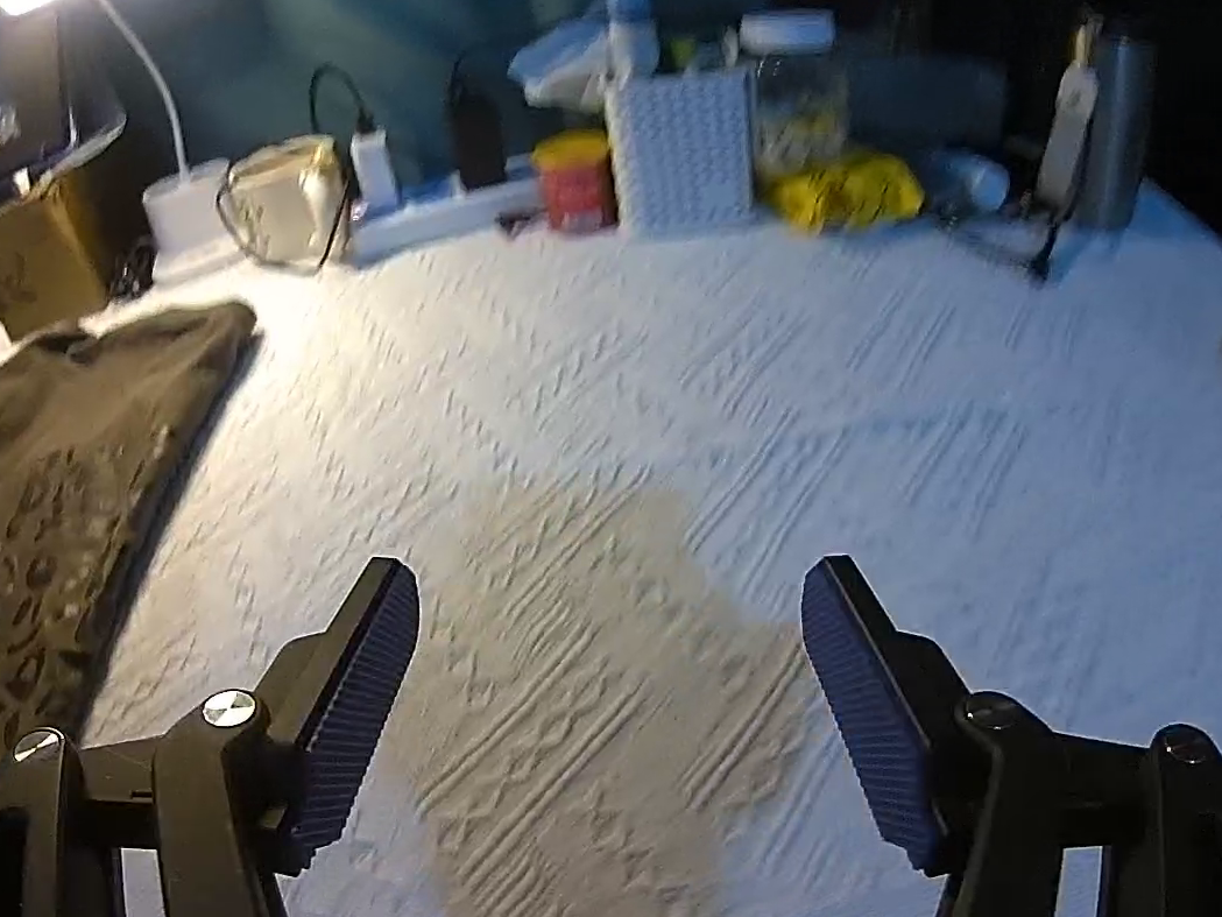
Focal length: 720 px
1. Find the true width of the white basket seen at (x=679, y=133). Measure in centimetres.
10 centimetres.
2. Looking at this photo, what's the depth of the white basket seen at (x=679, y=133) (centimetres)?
46 centimetres.
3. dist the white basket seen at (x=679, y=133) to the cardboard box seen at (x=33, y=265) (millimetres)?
556 millimetres.
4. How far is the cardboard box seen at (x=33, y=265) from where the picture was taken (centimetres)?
48 centimetres.
